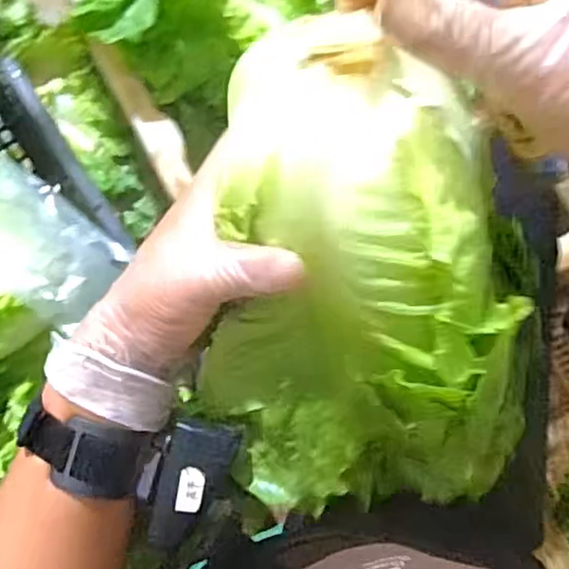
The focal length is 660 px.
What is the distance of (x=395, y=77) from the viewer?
0.26 metres

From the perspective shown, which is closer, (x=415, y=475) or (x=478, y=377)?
(x=478, y=377)

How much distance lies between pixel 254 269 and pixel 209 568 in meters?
0.22

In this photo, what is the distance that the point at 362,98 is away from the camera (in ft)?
0.83

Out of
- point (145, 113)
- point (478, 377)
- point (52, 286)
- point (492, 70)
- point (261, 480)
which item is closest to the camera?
point (492, 70)

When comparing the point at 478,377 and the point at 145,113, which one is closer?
the point at 478,377

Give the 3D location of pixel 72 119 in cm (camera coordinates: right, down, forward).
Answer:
(-29.5, -22.2, 92.8)

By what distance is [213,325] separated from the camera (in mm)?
314

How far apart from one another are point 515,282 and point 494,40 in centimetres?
15.3

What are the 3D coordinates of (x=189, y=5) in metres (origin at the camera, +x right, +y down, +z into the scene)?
(-0.076, -0.212, 0.544)

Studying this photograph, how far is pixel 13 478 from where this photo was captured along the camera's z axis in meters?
0.31

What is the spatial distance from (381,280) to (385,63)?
0.08 metres

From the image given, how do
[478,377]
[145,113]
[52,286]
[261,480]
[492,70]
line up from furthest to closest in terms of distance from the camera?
[145,113] > [52,286] > [261,480] > [478,377] > [492,70]

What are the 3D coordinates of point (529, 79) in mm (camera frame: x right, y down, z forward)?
(75, -61, 224)

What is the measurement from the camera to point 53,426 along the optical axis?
30.2cm

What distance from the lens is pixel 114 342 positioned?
0.993 feet

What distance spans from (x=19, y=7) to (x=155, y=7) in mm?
529

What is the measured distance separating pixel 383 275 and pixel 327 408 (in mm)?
74

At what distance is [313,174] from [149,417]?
0.14 metres

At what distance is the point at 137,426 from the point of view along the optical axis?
30.5cm

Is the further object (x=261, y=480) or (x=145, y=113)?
(x=145, y=113)

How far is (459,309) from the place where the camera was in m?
0.25

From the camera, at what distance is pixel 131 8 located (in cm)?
54.7
